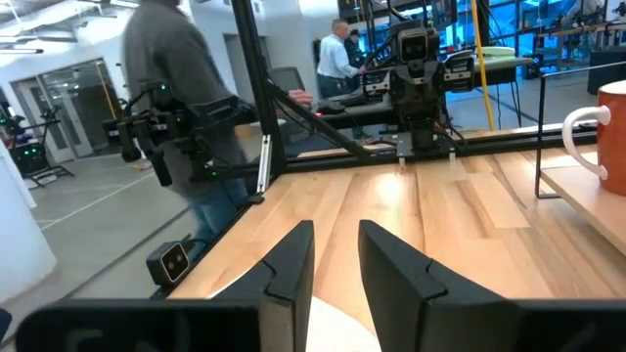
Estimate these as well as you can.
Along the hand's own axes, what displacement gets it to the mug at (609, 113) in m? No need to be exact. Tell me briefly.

About 0.31 metres right, 0.00 metres up and 0.25 metres forward.

